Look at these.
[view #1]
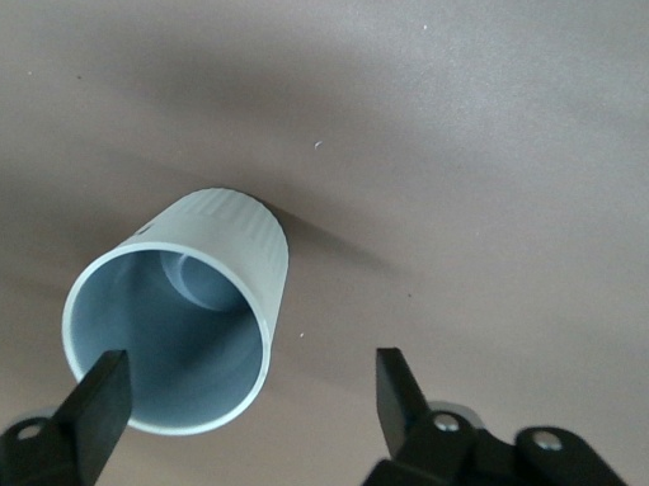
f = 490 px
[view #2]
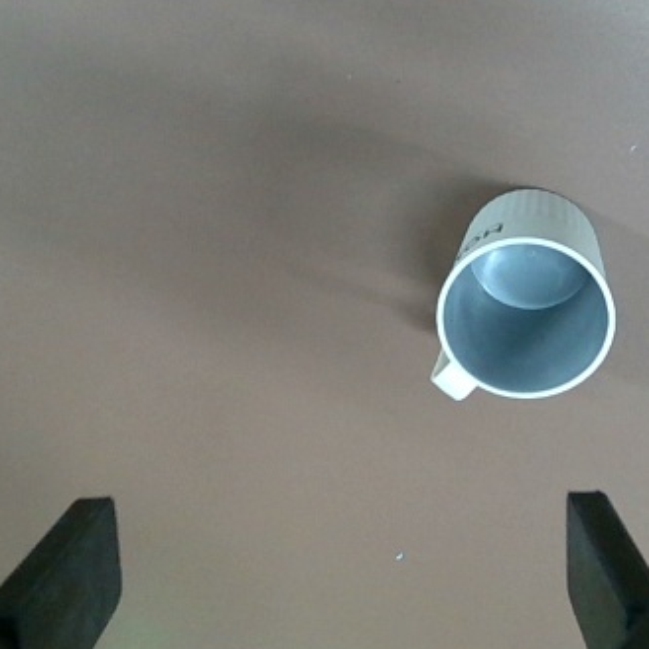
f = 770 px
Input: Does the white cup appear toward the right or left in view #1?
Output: Left.
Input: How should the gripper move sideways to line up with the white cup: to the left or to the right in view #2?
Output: Right.
